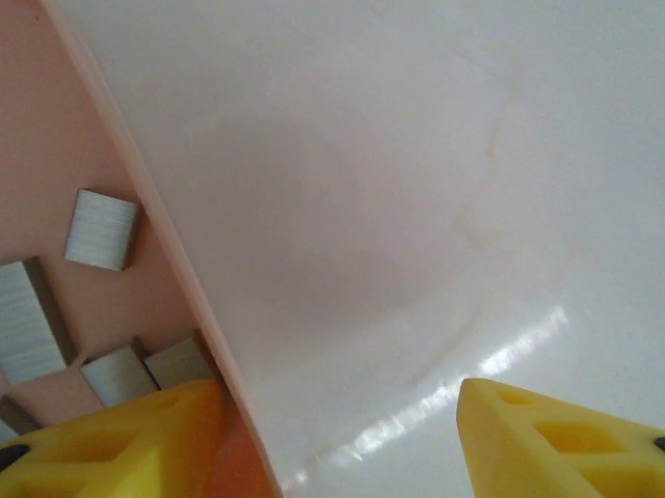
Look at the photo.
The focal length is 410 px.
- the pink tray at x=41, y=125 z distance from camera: 0.08 m.
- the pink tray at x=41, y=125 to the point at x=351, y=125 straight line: 0.07 m.
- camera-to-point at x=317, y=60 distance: 0.10 m.
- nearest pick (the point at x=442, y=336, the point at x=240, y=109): The point at x=240, y=109.
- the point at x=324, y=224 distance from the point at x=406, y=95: 0.04 m.
